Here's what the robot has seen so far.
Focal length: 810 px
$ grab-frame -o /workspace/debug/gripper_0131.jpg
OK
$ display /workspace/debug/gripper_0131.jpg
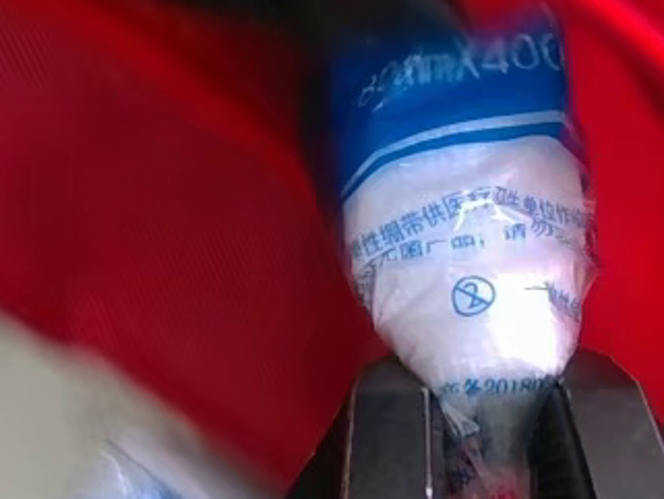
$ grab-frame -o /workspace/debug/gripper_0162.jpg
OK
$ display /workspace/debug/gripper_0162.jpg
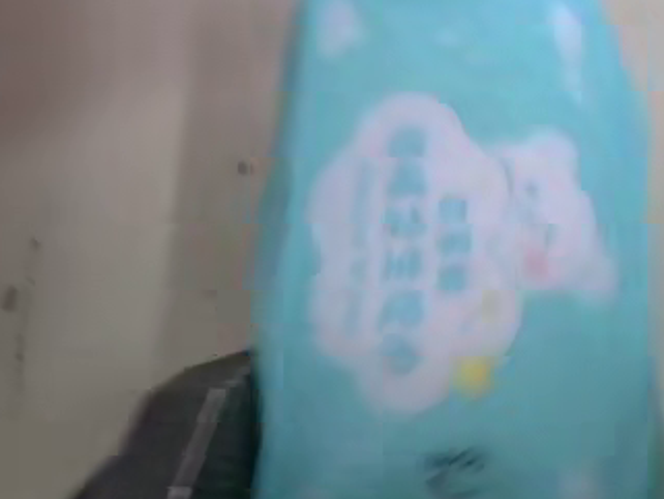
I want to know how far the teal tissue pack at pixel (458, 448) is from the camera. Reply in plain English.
The estimated depth of the teal tissue pack at pixel (458, 448) from the camera is 0.076 metres.

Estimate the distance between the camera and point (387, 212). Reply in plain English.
Relative to the camera, point (387, 212) sits at a depth of 0.088 metres.

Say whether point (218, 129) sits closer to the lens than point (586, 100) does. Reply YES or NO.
NO

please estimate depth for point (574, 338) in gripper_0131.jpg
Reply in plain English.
Point (574, 338) in gripper_0131.jpg sits 0.083 metres from the camera.

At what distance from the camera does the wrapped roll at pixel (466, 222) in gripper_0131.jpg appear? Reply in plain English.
The scene depth at the wrapped roll at pixel (466, 222) in gripper_0131.jpg is 0.083 metres.

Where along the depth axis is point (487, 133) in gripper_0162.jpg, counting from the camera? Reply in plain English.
In camera coordinates, point (487, 133) in gripper_0162.jpg has a depth of 0.094 metres.

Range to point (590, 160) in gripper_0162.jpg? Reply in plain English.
From the lens, point (590, 160) in gripper_0162.jpg is about 0.094 metres away.

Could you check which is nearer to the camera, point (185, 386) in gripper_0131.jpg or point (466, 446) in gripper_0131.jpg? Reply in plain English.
Weighing point (185, 386) in gripper_0131.jpg against point (466, 446) in gripper_0131.jpg for camera distance, the nearer is point (466, 446) in gripper_0131.jpg.

